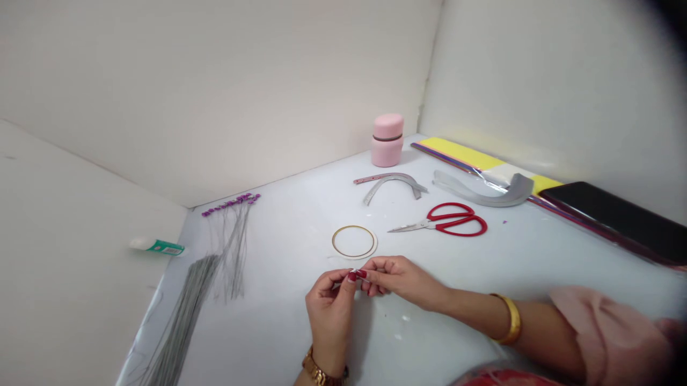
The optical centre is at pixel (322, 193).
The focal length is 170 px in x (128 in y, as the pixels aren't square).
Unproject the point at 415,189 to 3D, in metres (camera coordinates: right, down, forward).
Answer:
(0.217, -0.012, 0.391)

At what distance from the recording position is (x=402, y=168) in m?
0.45

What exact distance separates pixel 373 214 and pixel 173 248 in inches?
17.61

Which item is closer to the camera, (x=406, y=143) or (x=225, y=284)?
(x=225, y=284)

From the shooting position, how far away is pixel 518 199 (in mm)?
328

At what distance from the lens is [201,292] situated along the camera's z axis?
1.038 ft

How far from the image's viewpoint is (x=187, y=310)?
29.7 centimetres

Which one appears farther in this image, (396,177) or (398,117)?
(396,177)

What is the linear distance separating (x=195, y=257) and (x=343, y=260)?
335 mm

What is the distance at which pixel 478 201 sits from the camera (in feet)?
1.11

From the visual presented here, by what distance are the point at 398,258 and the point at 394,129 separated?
35.4cm

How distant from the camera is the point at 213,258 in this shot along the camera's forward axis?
0.37 meters

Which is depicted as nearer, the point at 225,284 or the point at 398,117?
the point at 225,284

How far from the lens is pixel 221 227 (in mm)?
428

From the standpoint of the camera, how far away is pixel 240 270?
33.5 centimetres

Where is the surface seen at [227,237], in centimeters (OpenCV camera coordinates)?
(-23.2, 14.2, 40.3)

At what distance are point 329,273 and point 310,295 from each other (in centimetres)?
4.2

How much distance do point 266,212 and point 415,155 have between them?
47.1 centimetres

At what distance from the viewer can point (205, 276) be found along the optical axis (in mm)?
339

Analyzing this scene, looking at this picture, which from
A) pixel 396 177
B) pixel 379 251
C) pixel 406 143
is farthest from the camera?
pixel 406 143

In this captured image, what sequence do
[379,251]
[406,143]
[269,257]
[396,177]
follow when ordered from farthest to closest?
1. [406,143]
2. [396,177]
3. [269,257]
4. [379,251]

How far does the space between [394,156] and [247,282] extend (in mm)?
505

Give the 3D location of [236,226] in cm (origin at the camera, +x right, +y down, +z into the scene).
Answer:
(-21.8, 11.3, 42.1)
